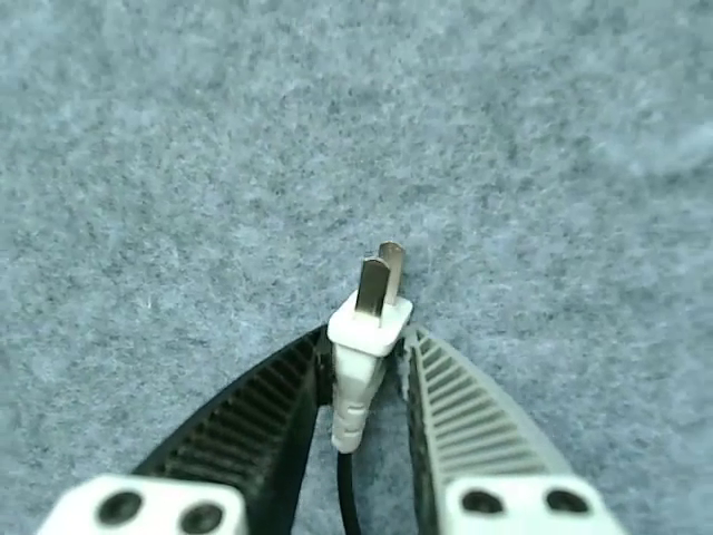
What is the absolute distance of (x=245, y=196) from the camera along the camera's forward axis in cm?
12.4

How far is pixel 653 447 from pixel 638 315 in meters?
0.03

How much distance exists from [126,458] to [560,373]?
0.414 feet

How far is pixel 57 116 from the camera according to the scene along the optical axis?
0.13 m

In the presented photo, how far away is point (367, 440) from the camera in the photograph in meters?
0.14

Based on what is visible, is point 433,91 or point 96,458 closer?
point 433,91

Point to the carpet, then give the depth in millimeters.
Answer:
(167, 167), 127 millimeters

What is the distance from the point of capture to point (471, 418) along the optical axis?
95 millimetres

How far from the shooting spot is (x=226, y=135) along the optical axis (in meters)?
0.12

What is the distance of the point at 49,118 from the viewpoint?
5.08 inches

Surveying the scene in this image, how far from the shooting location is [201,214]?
128mm

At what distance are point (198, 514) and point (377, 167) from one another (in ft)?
0.26

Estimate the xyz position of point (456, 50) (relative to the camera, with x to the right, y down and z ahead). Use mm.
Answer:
(21, -46, 108)

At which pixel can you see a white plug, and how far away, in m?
(374, 318), 0.117 m

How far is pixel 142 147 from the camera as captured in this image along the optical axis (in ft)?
0.42

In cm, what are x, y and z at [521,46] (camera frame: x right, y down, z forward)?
(3.4, -4.6, 10.6)

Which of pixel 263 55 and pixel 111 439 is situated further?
pixel 111 439

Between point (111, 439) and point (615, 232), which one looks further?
point (111, 439)

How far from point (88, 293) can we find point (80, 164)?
0.04 m
